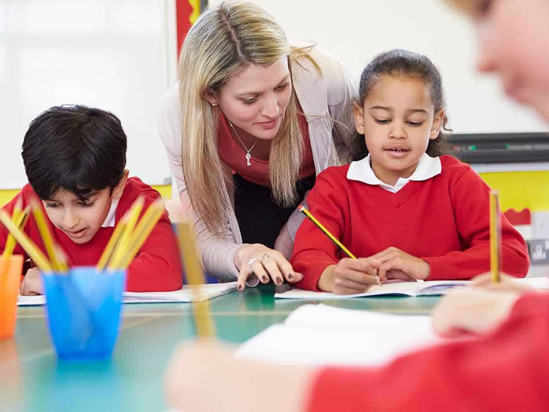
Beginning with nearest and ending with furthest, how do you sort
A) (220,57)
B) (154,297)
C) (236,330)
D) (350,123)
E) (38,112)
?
(236,330) < (154,297) < (220,57) < (350,123) < (38,112)

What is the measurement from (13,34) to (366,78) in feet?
6.72

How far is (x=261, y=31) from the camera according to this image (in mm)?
1615

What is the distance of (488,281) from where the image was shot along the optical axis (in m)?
0.56

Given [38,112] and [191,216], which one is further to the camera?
[38,112]

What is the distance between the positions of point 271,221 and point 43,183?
0.68m

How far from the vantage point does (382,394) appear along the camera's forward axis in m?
0.32

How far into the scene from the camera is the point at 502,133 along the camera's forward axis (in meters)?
3.32

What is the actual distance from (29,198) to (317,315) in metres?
1.01

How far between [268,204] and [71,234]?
0.59 metres

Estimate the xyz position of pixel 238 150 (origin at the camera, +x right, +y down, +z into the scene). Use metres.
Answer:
(-0.09, -0.15, 1.86)

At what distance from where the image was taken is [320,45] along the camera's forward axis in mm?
3361

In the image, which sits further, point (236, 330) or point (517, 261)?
point (517, 261)

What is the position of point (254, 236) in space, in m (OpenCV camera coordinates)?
(-0.06, 0.09, 2.03)

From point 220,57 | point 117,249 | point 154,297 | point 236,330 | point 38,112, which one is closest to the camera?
point 117,249

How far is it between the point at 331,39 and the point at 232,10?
5.81ft

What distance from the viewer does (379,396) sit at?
318 millimetres

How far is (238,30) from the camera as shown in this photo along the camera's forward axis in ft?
5.31

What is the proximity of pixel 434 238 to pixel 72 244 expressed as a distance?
84 centimetres

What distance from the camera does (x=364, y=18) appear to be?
337cm

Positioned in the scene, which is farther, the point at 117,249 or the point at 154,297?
the point at 154,297

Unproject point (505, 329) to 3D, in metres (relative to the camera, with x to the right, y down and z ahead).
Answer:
(0.10, 0.06, 0.32)

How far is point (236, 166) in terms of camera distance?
1.89m
